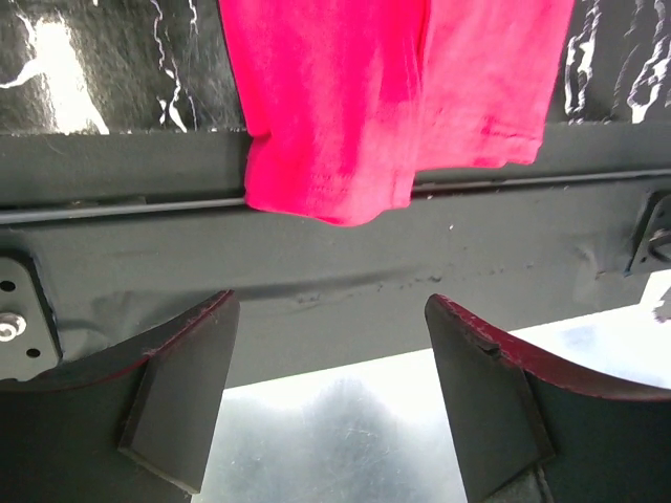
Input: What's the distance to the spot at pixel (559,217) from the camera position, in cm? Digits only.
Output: 29.3
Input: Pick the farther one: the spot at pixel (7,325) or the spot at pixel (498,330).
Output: spot at pixel (7,325)
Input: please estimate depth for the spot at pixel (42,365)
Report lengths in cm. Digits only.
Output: 21.6
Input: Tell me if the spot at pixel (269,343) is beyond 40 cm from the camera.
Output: No.
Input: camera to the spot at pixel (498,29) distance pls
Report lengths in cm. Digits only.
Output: 21.4
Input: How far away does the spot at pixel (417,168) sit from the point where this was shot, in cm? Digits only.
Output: 24.0
